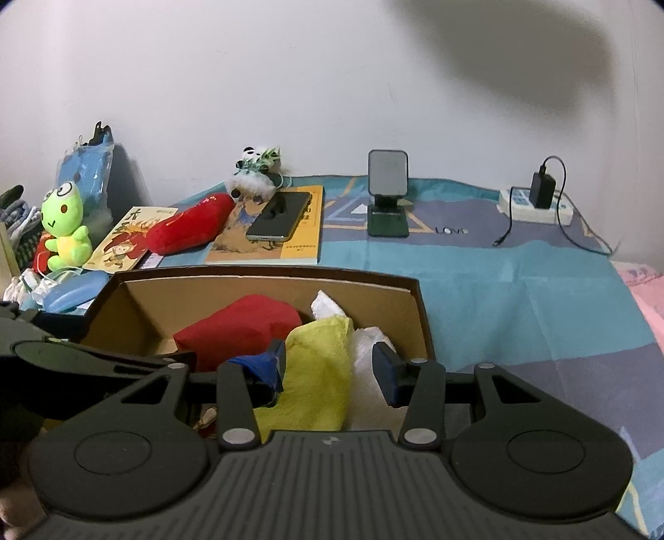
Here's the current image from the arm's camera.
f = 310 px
From the lens, the point at x=176, y=79 is about 19 in away.
The point at x=555, y=384 sits 10 in from the camera.
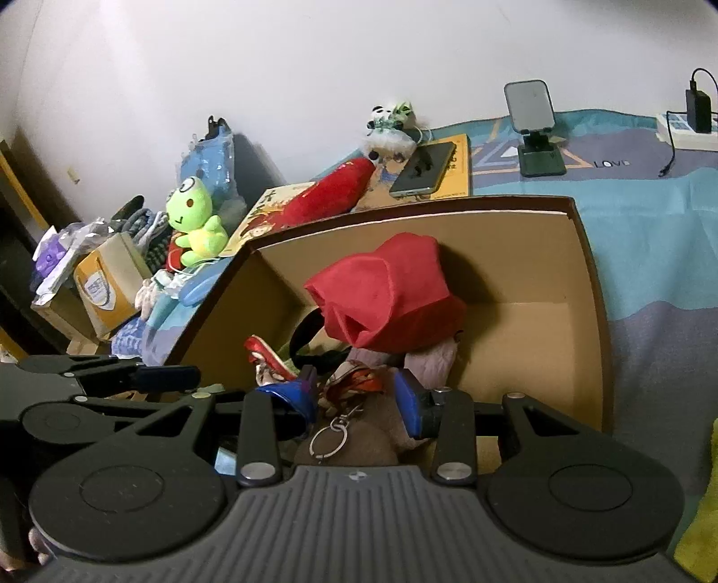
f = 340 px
From the lens, the point at x=107, y=214 is about 45 in away.
The point at x=196, y=334 sits 11 in from the camera.
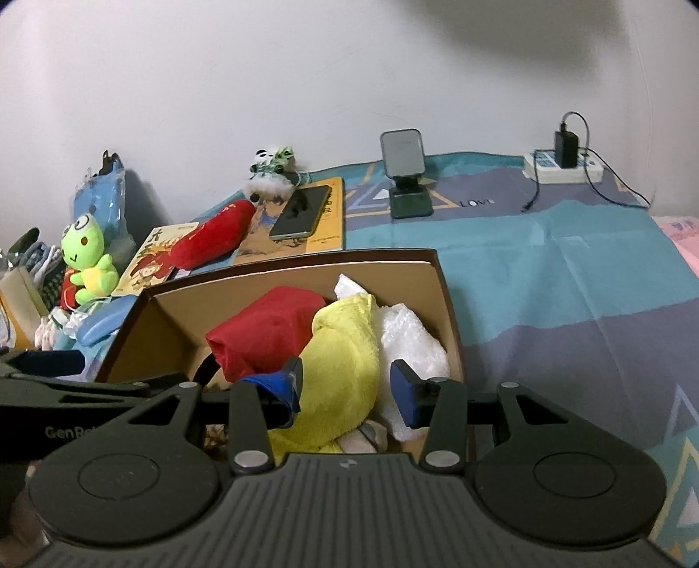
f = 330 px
From the lens, the point at x=628, y=313 is about 11 in away.
The point at x=244, y=79 sits 19 in from the camera.
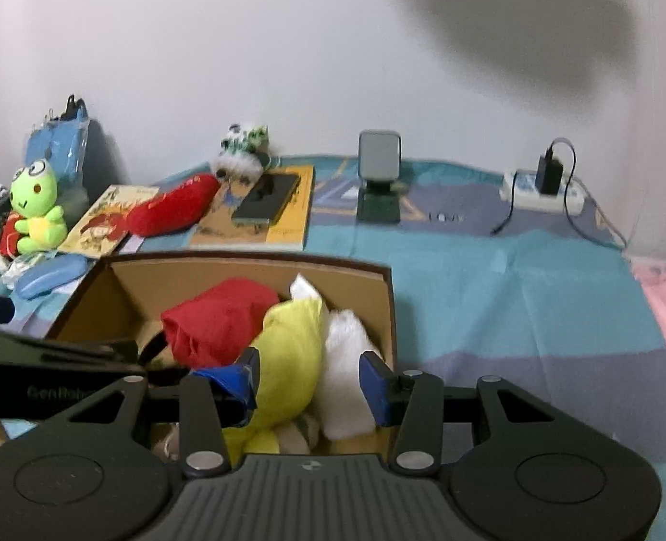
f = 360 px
From the lens, the point at x=583, y=306 is about 16 in away.
The point at x=422, y=231 sits 21 in from the camera.
